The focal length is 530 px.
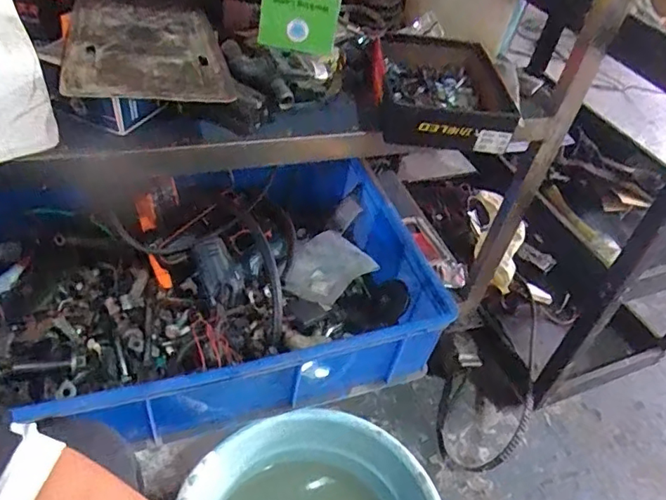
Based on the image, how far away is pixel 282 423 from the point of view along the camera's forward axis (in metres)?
0.856

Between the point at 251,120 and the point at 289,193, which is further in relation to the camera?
the point at 289,193

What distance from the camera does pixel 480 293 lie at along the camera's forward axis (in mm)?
1036

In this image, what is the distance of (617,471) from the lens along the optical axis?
1.020m

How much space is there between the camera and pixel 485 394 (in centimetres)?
109.7

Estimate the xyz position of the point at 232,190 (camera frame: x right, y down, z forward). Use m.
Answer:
(-0.179, -0.106, 0.950)

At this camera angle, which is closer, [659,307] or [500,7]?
[500,7]

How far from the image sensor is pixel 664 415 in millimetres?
1114

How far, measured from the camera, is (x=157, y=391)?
0.676 meters

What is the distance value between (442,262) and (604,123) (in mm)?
400

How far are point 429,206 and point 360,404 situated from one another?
52.6 cm

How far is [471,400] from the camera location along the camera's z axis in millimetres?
1086

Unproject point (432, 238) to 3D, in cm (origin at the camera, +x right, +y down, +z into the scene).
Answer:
(21.0, -2.4, 111.9)

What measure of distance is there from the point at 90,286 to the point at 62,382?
20.5 centimetres

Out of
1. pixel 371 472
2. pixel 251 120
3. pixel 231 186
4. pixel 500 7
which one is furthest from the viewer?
pixel 231 186

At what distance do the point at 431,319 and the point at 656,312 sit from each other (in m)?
0.870

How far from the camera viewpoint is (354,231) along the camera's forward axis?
1034 mm

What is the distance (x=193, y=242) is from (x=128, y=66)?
348 mm

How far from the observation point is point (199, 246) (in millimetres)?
877

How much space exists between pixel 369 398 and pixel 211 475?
1.188 feet

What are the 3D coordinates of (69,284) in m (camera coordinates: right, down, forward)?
(-0.448, 0.058, 0.901)

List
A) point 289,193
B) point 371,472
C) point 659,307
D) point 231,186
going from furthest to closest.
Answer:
point 659,307 > point 289,193 > point 231,186 > point 371,472

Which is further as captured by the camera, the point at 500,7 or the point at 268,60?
the point at 500,7
